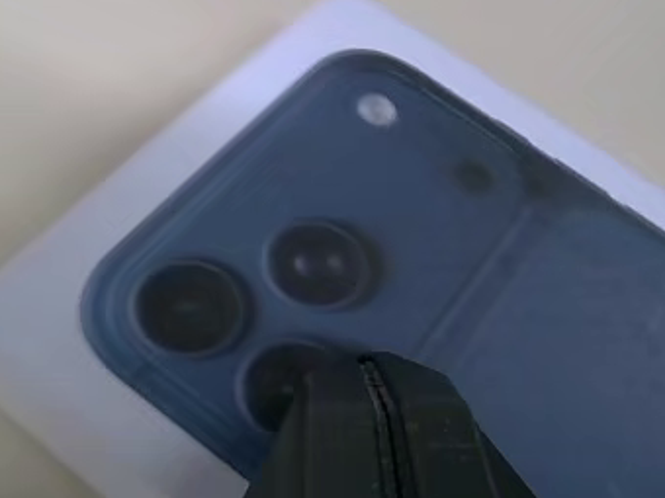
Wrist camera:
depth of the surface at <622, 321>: 119 millimetres
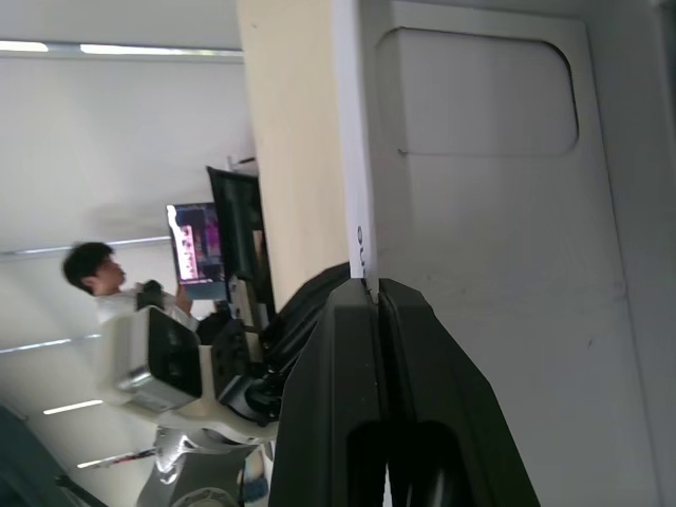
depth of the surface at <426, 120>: 123 millimetres
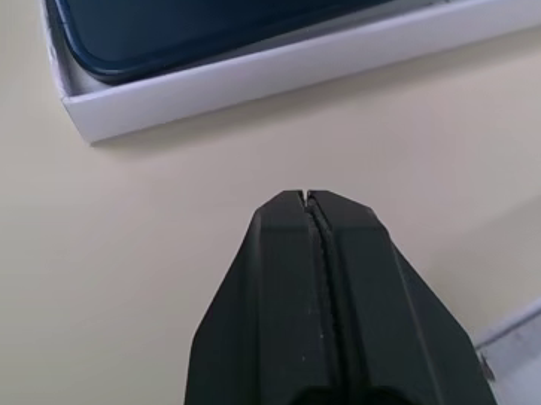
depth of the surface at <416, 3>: 157 millimetres
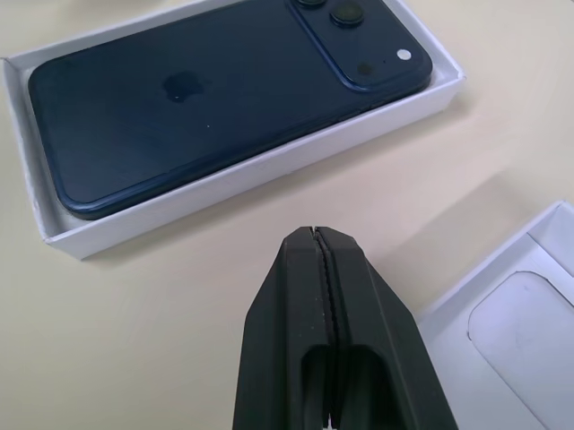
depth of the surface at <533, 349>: 124 millimetres
